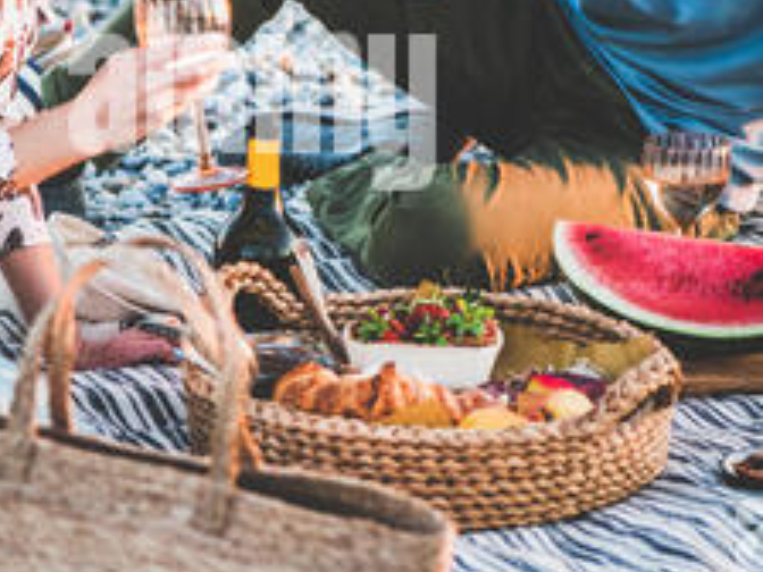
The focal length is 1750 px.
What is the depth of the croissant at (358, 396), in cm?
308.2
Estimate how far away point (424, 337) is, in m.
3.330
